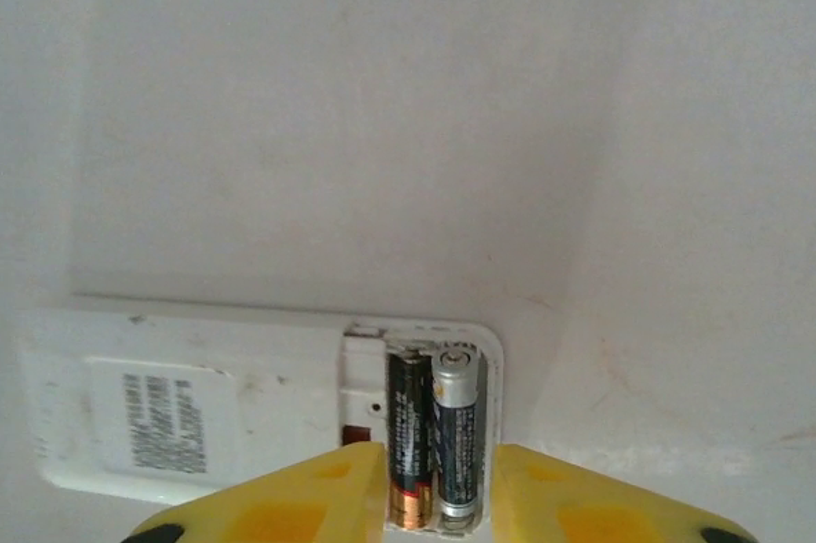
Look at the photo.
remaining stroke from fingertips to the battery at (411, 462) (mm): 22
gripper lateral delta to the battery at (411, 462) (mm): 6 to the left
